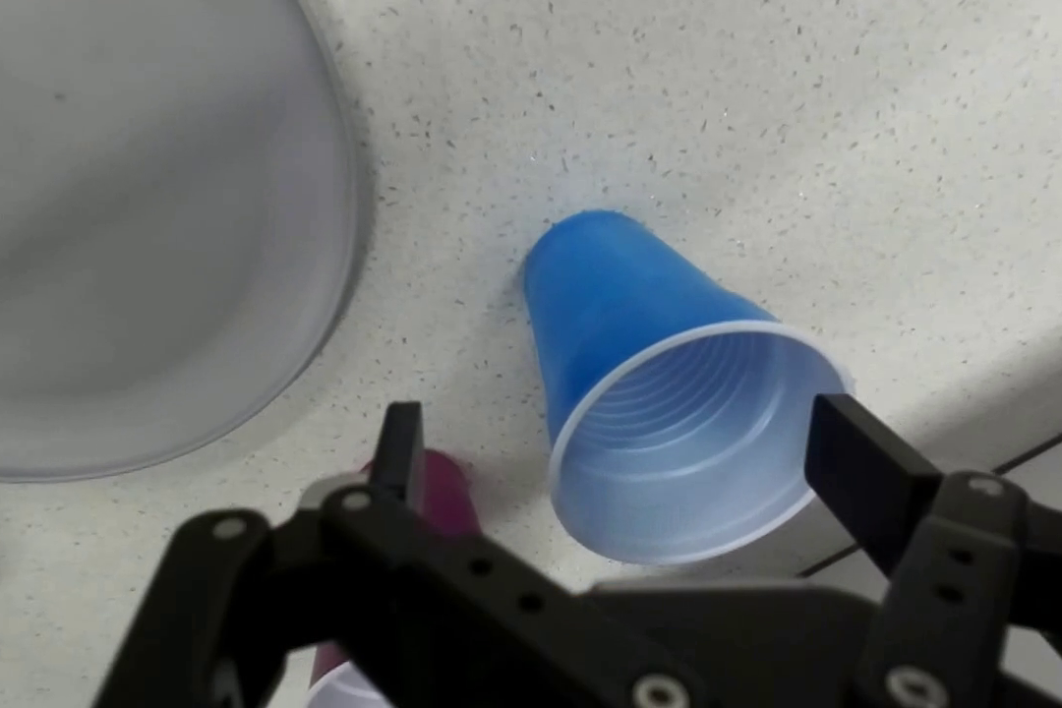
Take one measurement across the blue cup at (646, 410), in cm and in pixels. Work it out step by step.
True size ≈ 8.0 cm
Edges: (567, 530), (726, 291)
Size in pixels = √((726 − 567)² + (530 − 291)²) = 287 px
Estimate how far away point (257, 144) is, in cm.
24.7
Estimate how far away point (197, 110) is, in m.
0.240
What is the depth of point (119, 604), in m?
0.372
